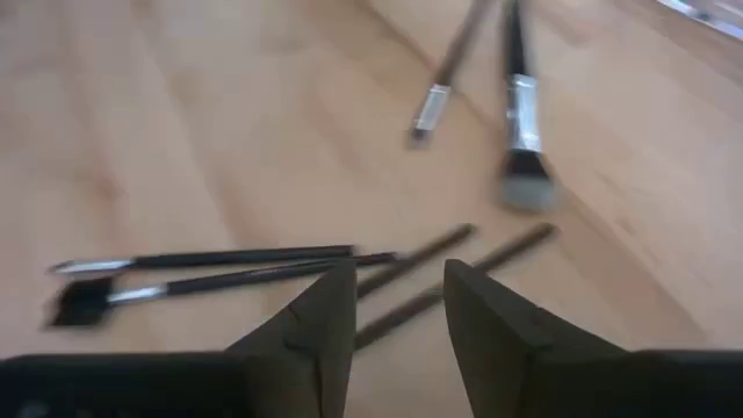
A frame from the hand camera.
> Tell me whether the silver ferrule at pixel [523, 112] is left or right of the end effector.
Right!
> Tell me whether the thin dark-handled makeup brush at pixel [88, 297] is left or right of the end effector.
Left!
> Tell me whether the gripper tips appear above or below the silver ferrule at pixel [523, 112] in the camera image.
The gripper tips appear below the silver ferrule at pixel [523, 112] in the camera image.
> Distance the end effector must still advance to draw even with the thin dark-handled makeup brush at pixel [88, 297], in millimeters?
The thin dark-handled makeup brush at pixel [88, 297] is 50 millimeters ahead.
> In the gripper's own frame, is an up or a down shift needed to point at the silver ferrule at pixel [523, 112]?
For pointing at the silver ferrule at pixel [523, 112], the required vertical shift in the gripper frame is up.
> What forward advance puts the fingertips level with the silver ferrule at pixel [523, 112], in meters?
That'd be 0.095 meters.
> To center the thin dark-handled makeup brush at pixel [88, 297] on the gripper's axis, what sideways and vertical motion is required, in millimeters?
To line the gripper up with the thin dark-handled makeup brush at pixel [88, 297] in its own frame, it should move 138 millimeters to the left and 41 millimeters down.
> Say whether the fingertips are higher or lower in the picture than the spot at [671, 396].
The fingertips are higher in the picture.
